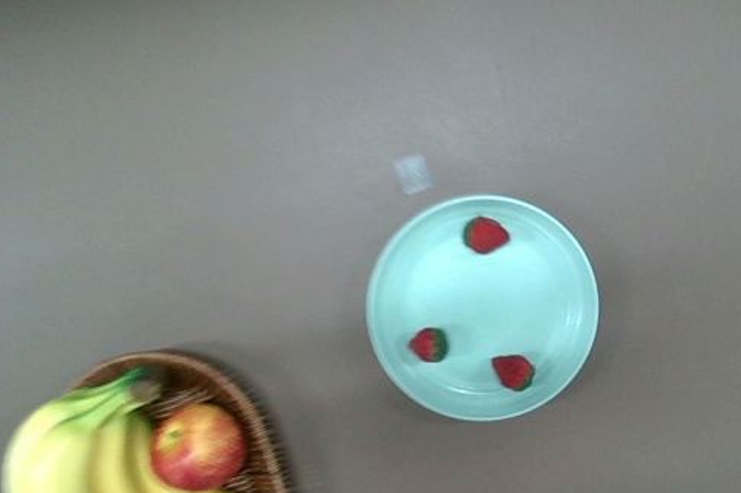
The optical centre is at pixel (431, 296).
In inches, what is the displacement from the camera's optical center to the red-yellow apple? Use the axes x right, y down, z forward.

(-7.6, 5.0, 19.3)

